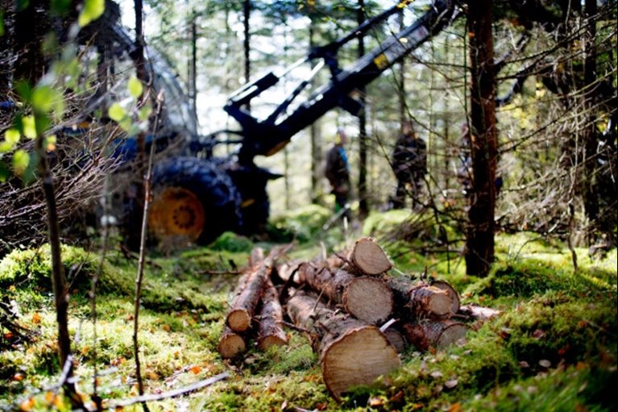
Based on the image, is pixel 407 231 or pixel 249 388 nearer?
pixel 249 388

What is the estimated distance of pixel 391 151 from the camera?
1434cm

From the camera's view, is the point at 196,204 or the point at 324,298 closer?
the point at 324,298

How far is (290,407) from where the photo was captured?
3666 mm

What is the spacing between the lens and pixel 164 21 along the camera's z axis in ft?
28.1

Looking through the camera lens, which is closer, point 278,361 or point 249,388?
point 249,388

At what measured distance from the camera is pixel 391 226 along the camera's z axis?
32.3 feet

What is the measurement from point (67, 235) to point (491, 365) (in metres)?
6.36

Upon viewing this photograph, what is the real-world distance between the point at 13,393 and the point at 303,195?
3121 centimetres

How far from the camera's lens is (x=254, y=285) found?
6480 mm

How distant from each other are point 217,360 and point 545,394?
3192 millimetres

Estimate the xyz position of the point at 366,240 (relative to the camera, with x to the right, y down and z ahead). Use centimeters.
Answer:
(61, 37, 514)

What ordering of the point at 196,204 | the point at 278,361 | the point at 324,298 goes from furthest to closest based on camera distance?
1. the point at 196,204
2. the point at 324,298
3. the point at 278,361

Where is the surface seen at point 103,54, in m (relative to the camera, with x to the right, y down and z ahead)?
(-3.00, -2.21, 7.03)

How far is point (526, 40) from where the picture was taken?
6836mm

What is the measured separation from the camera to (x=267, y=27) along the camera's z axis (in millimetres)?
15781

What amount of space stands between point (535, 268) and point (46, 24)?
6196 mm

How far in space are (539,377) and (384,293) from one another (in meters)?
1.88

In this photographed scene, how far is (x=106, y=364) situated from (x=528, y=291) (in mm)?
4535

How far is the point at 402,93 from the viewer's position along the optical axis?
6.35 m

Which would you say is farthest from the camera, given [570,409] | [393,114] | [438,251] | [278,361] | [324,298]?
[393,114]

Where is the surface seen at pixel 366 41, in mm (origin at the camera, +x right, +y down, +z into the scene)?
(1877, -5394, 15805)

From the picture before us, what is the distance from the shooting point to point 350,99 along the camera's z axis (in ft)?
34.6
